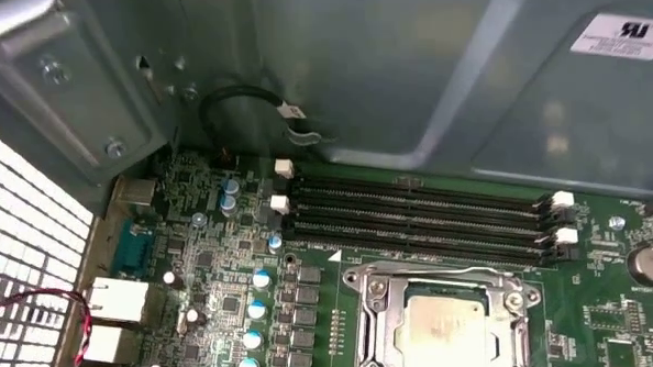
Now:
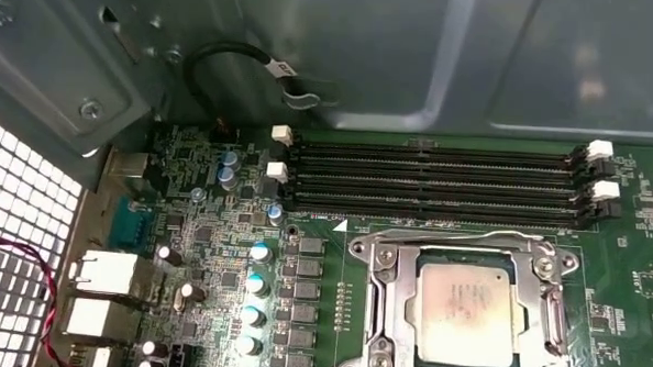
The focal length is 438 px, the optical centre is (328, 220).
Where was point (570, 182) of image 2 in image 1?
[536, 225]
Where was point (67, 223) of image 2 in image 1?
[80, 252]
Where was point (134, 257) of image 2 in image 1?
[146, 286]
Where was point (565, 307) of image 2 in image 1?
[529, 336]
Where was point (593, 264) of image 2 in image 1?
[551, 298]
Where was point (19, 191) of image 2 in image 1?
[44, 227]
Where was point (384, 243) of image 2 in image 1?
[375, 275]
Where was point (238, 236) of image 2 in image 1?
[238, 262]
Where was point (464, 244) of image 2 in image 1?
[446, 278]
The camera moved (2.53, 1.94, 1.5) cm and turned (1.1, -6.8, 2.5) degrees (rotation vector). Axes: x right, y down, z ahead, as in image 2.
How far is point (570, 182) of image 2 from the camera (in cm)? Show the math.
Match in image 1: (536, 225)
Lens distortion: small
Without the rotation = (536, 225) rotated by (-1.1, 6.8, -2.5) degrees = (604, 223)
Parallax in y = 223 - 182 = 41 px
Pixels from centre = 223 - 220 = 3 px
Depth = (focal length · move down - pixels from centre · move ahead) / parallax = (438 · 1.94 - 3 · 1.5) / 41 = (849.72 - 4.5) / 41 = 845.22 / 41 = 20.6 cm
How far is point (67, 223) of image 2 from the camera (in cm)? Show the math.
Match in image 1: (80, 252)
Lens distortion: small
Without the rotation = (80, 252) rotated by (-1.1, 6.8, -2.5) degrees = (146, 268)
Parallax in x = 146 - 67 = 79 px
Pixels from centre = 146 - 328 = -182 px
Depth = (focal length · move right - pixels from centre · move ahead) / parallax = (438 · 2.53 - (-182) · 1.5) / 79 = (1108.14 - (-273)) / 79 = 1381.14 / 79 = 17.5 cm
